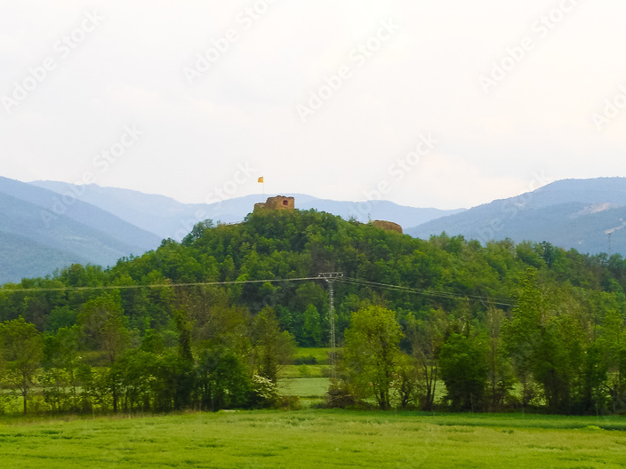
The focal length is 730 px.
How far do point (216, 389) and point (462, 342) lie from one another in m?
19.2

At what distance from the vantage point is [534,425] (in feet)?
154

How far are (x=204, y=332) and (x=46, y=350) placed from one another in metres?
13.5

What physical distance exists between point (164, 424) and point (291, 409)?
14.5 meters

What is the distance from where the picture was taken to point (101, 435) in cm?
3787

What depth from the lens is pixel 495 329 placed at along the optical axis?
59.7 meters

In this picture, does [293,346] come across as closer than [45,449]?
No

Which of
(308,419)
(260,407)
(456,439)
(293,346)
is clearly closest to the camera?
(456,439)

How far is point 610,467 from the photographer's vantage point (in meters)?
27.3

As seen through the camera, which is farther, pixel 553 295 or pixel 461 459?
pixel 553 295

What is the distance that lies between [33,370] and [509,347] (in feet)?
121

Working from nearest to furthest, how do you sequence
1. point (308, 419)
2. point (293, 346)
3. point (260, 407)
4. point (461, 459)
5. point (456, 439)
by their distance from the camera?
point (461, 459) < point (456, 439) < point (308, 419) < point (260, 407) < point (293, 346)

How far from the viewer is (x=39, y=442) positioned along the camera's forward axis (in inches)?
1395

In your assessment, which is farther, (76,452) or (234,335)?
(234,335)

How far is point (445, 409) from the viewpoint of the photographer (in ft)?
182

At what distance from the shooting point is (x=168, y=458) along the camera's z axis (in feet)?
97.4

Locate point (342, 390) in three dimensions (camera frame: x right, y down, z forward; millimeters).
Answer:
(2338, 12332, 57842)

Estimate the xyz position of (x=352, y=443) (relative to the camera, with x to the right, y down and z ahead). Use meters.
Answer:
(1.83, 9.73, 34.01)

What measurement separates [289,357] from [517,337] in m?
20.4

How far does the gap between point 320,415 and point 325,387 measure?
15.4 meters

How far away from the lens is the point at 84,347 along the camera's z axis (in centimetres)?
6169

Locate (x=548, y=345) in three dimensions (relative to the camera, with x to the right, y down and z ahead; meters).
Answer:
(17.26, 8.16, 54.49)

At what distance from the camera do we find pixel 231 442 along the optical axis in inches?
1332
